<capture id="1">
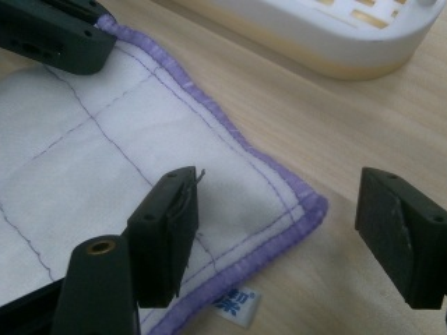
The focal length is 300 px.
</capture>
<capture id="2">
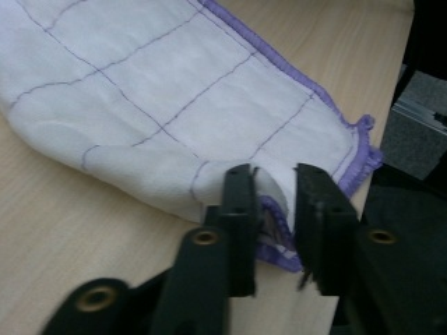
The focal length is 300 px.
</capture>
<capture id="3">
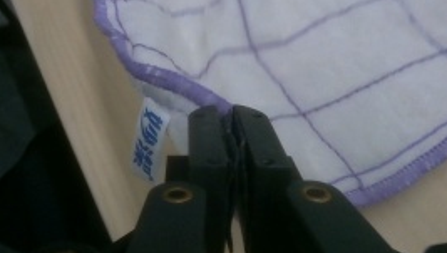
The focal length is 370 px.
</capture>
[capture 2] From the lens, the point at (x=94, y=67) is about 16.0 cm away.
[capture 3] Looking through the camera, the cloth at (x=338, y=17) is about 20.9 cm away.
